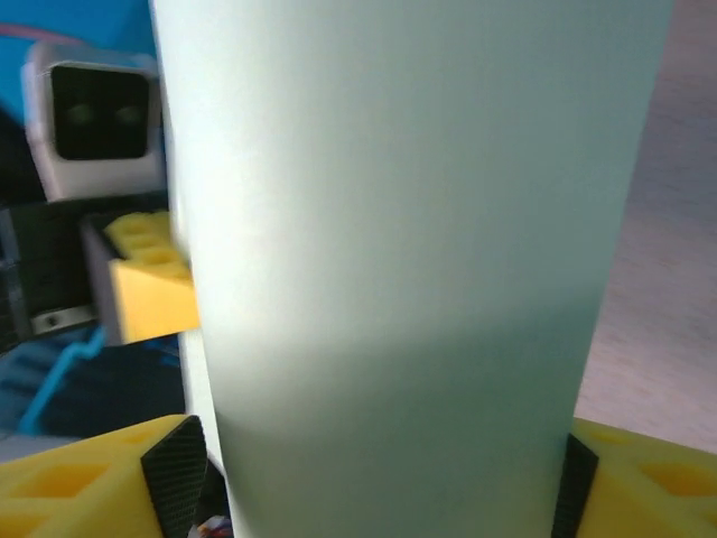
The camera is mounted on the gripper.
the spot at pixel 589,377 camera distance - 36.6 cm
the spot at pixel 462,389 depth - 6.8 cm
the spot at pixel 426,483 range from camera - 7.4 cm
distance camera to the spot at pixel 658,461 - 6.9 cm
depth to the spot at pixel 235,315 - 6.9 cm
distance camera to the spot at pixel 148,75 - 18.7 cm
